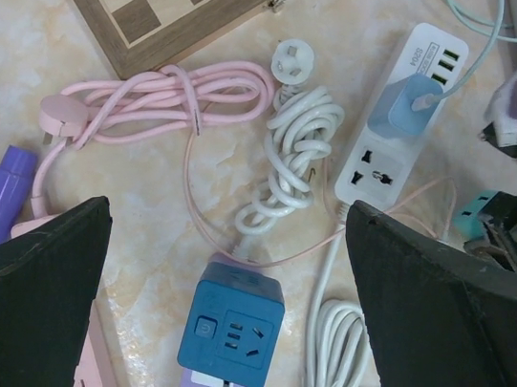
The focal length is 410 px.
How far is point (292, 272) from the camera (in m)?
0.35
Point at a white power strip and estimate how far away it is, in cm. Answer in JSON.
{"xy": [370, 179], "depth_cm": 32.6}
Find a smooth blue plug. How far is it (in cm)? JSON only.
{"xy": [395, 121], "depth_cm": 28.4}
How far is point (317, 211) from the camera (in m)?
0.36
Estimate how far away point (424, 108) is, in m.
0.27
